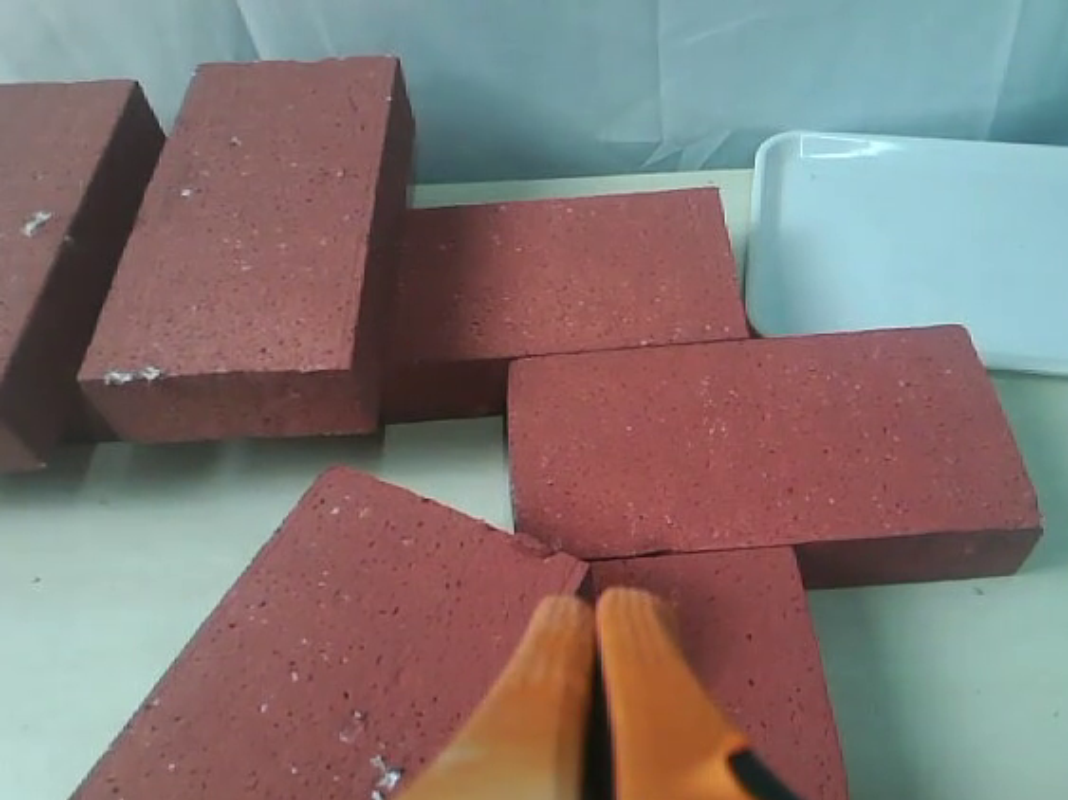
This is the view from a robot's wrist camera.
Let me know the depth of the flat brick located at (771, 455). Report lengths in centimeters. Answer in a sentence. The z-distance from the camera to the flat brick located at (771, 455) is 43.4 cm.
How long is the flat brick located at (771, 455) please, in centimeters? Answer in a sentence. Along its longest axis, the flat brick located at (771, 455) measures 23.3 cm.
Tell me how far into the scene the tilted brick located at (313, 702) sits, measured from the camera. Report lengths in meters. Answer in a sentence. The tilted brick located at (313, 702) appears at a camera distance of 0.324 m.
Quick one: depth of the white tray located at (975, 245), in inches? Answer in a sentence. From the lens, the white tray located at (975, 245) is about 22.8 in away.
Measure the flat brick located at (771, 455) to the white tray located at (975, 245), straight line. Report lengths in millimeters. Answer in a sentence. In the real scene, the flat brick located at (771, 455) and the white tray located at (975, 245) are separated by 242 mm, point to point.
